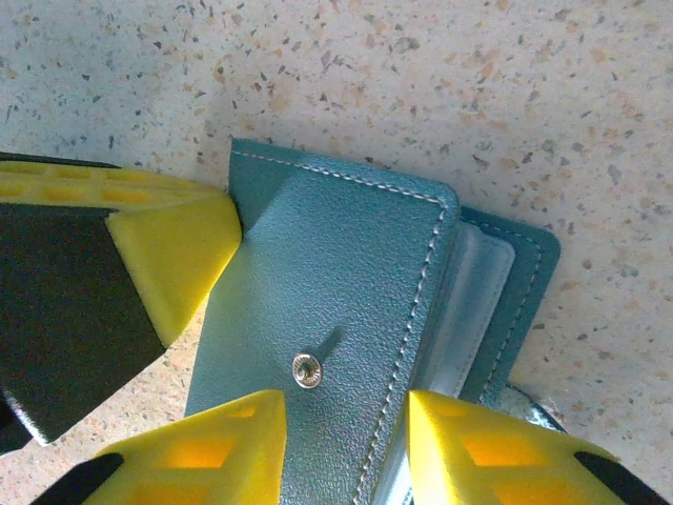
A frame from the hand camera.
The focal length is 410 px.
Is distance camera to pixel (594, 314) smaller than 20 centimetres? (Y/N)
Y
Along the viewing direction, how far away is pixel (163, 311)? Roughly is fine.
9 centimetres
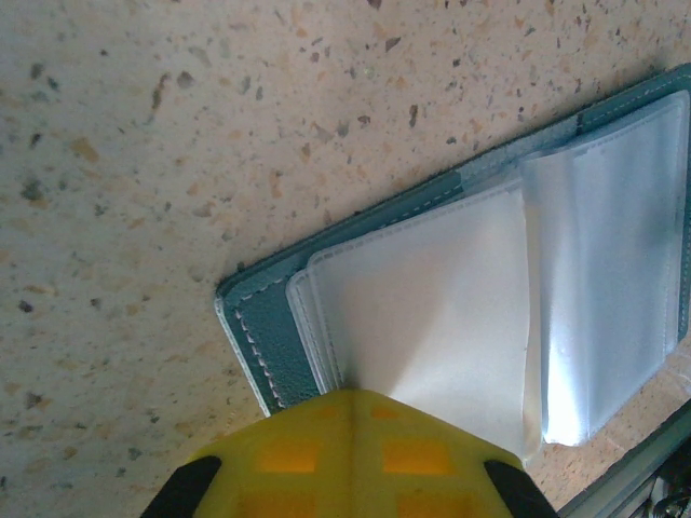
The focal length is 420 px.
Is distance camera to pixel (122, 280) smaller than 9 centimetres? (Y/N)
Y
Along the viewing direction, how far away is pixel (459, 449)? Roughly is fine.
7 centimetres
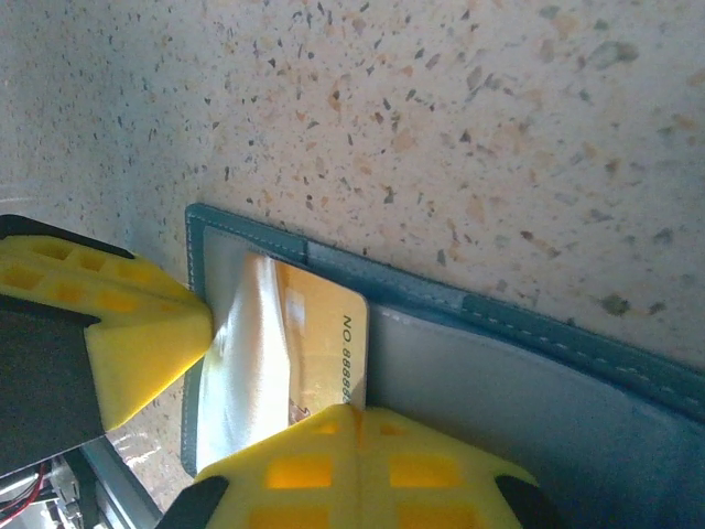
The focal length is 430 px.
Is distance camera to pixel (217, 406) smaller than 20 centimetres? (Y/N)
Y
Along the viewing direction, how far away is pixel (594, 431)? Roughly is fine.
7 centimetres
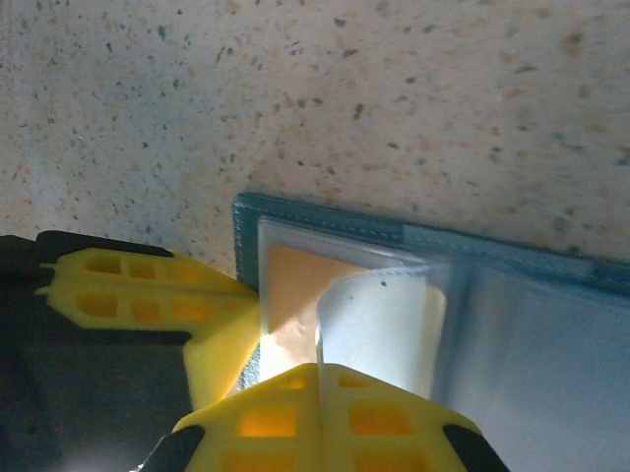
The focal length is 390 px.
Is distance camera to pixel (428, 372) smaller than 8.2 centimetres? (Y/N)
N
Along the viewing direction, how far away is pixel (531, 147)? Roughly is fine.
8 centimetres
